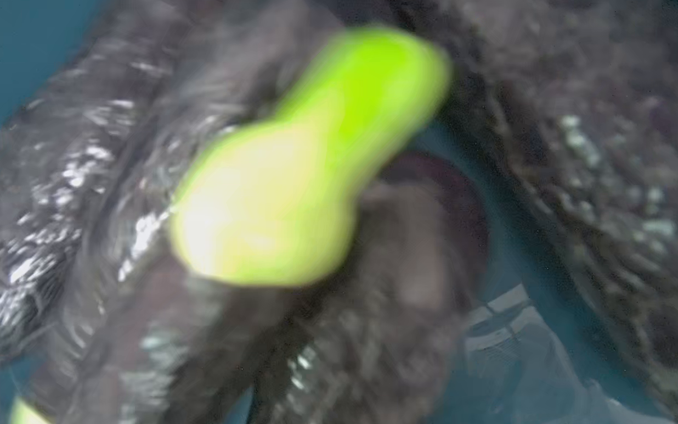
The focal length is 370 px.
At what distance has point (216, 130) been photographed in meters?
0.06

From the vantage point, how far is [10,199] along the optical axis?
84 mm

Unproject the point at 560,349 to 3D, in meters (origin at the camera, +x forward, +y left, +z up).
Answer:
(0.098, -0.058, -0.034)

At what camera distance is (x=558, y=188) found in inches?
2.65

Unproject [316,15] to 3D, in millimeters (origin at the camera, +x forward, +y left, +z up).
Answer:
(65, 4, 30)

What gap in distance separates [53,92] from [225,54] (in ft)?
0.17

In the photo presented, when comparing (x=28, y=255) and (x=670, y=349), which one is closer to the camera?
(x=670, y=349)

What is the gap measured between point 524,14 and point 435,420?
0.09 m

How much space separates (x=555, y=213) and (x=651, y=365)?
0.096 feet

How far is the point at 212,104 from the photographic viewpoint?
0.06m

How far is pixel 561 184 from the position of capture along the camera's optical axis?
0.07m

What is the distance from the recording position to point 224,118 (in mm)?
61

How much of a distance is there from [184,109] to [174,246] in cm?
2.2

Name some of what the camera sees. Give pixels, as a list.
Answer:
- eggplant (315, 405)

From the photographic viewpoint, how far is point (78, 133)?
3.19 inches

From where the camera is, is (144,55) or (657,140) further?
(144,55)

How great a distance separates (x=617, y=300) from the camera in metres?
0.07
